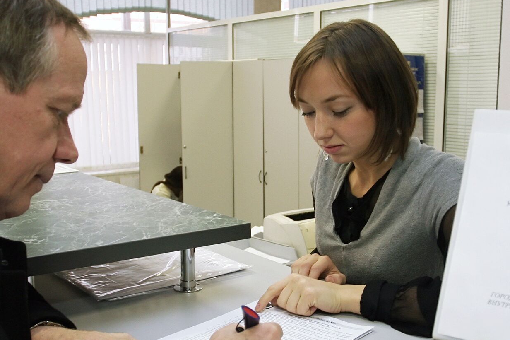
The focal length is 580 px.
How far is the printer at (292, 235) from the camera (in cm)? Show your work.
Endpoints: (263, 233), (315, 233)
Physical size ≈ 17.5 cm
Size in the image = 315 − 263 = 52 px
Distance from the camera = focal length × physical size ÷ size in the image = 580 × 17.5 ÷ 52 = 195.2 cm
